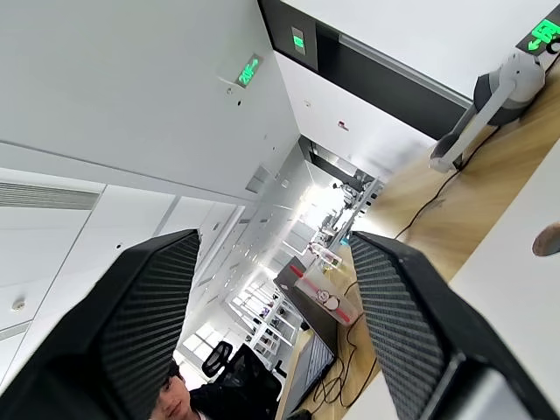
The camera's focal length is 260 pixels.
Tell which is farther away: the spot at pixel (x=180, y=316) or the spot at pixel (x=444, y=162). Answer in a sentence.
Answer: Comparing the spot at pixel (x=444, y=162) and the spot at pixel (x=180, y=316), the more distant object is the spot at pixel (x=444, y=162).
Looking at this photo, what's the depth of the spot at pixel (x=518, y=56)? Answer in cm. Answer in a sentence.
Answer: The spot at pixel (x=518, y=56) sits 53.0 centimeters from the camera.
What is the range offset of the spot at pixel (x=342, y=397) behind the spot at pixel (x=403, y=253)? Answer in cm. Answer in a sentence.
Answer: The camera's distance to the spot at pixel (x=342, y=397) is greater than its distance to the spot at pixel (x=403, y=253) by 41.7 centimeters.
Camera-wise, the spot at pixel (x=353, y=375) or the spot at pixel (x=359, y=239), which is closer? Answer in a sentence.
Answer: Of the spot at pixel (x=353, y=375) and the spot at pixel (x=359, y=239), nearest the camera position is the spot at pixel (x=359, y=239).
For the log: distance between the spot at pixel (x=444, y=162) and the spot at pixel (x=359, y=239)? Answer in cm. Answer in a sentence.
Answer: The straight-line distance between the spot at pixel (x=444, y=162) and the spot at pixel (x=359, y=239) is 68.7 centimeters.
